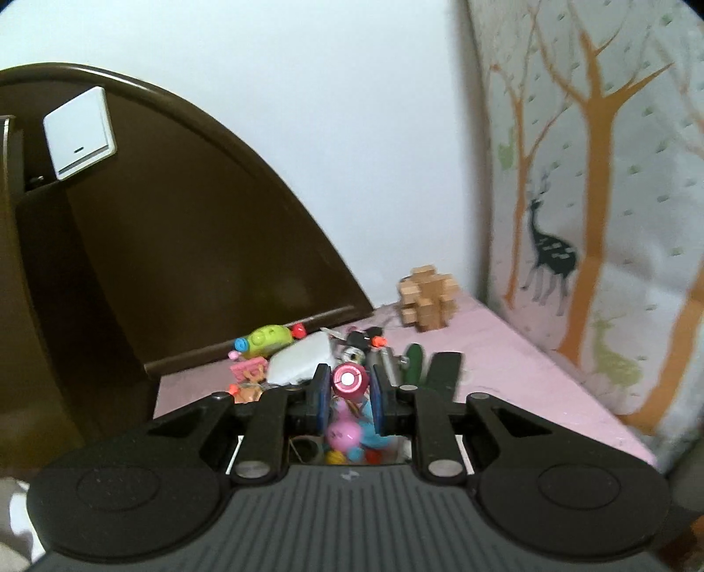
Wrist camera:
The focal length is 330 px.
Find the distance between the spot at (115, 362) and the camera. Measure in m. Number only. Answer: 0.316
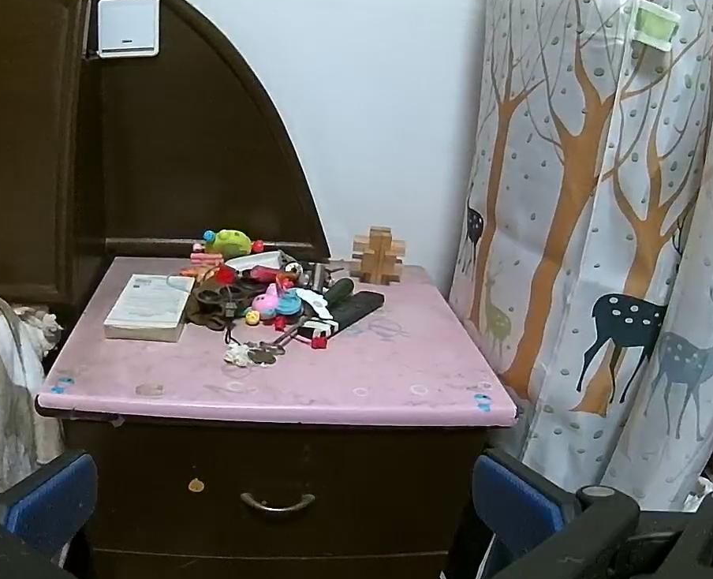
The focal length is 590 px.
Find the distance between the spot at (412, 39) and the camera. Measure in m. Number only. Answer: 0.806
